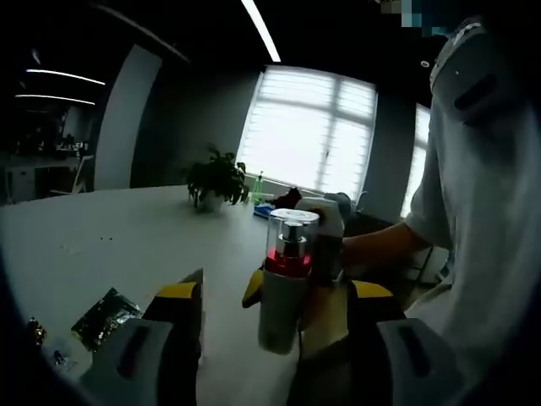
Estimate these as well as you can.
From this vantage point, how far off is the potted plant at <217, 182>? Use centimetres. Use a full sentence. The potted plant at <217, 182> lies at roughly 89 cm from the camera.
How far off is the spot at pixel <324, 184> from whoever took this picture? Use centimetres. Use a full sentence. Looking through the camera, the spot at pixel <324, 184> is about 233 cm away.
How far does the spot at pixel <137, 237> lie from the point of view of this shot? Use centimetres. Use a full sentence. From the lens, the spot at pixel <137, 237> is about 46 cm away.
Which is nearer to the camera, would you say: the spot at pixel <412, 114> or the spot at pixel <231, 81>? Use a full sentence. Looking at the spot at pixel <412, 114> and the spot at pixel <231, 81>, what sits nearer the lens is the spot at pixel <412, 114>.
